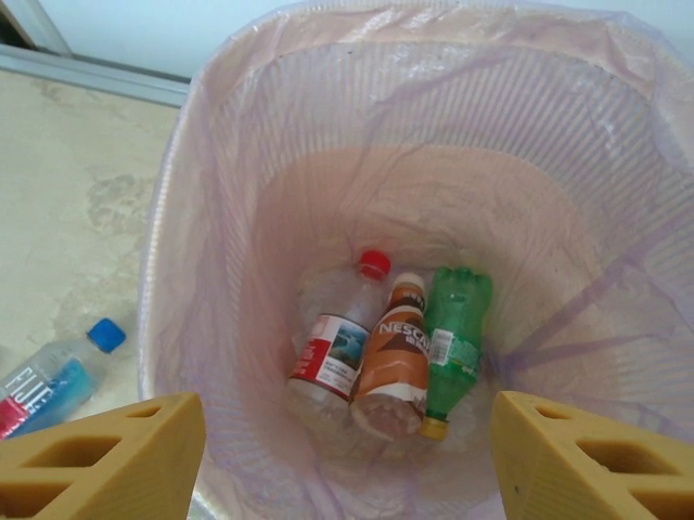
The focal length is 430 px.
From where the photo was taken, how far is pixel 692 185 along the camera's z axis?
20.2 centimetres

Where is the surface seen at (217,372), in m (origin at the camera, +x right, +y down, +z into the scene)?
(-0.057, 0.052, 0.191)

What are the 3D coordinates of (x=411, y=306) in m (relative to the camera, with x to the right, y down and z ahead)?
(0.061, 0.044, 0.386)

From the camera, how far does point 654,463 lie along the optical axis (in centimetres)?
6.5

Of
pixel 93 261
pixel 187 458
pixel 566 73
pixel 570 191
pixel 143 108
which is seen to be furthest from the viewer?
pixel 143 108

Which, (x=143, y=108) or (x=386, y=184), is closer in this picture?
(x=386, y=184)

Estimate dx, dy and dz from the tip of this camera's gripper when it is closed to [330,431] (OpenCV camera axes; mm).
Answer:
(-13, 115, 270)

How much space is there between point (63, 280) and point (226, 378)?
369 millimetres

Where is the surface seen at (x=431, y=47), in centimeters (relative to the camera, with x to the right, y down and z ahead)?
(4.7, -11.5, 23.1)

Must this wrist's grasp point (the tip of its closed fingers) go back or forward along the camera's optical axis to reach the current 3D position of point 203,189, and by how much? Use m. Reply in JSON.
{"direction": "forward", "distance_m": 0.095}

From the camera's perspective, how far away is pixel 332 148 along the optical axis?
29.2cm

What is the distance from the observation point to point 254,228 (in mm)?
273

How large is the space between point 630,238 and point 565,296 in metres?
0.075

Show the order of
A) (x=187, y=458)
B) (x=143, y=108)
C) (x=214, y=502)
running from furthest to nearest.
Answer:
(x=143, y=108) → (x=214, y=502) → (x=187, y=458)

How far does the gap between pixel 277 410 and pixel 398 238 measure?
0.648 feet

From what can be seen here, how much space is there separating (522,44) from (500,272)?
218 mm

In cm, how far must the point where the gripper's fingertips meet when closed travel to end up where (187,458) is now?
3.4

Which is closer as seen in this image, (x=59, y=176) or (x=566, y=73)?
(x=566, y=73)

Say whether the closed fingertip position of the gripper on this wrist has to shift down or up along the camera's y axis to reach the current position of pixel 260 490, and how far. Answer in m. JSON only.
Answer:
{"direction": "down", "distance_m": 0.050}

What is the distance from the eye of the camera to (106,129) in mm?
550

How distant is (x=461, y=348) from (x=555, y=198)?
0.502ft

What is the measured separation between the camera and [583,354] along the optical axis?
28.1 centimetres

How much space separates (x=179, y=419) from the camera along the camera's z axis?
0.271 feet

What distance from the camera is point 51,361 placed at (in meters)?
0.377

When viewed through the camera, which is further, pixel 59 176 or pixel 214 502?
pixel 59 176

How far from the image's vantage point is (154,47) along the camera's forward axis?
24.62 inches

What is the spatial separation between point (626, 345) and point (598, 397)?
3.9 centimetres
